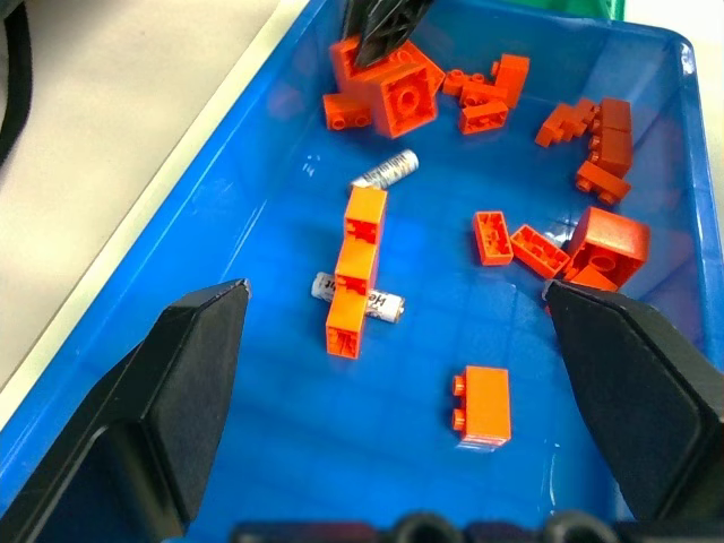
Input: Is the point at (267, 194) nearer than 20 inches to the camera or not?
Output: yes
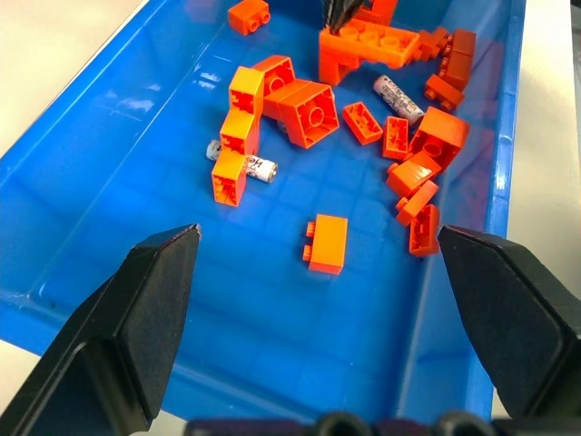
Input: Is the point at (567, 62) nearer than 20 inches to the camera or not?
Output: yes
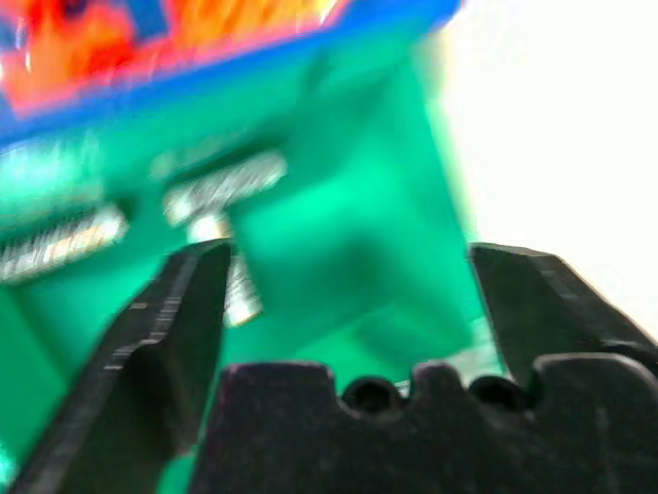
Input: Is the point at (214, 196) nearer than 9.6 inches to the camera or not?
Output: yes
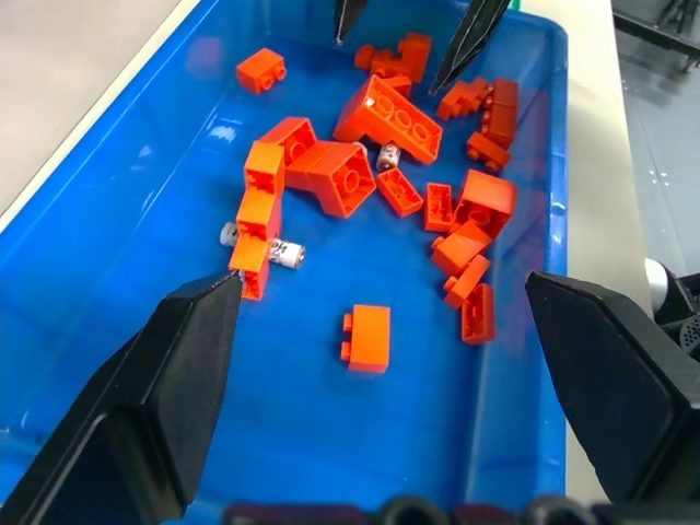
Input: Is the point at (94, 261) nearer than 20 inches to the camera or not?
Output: yes
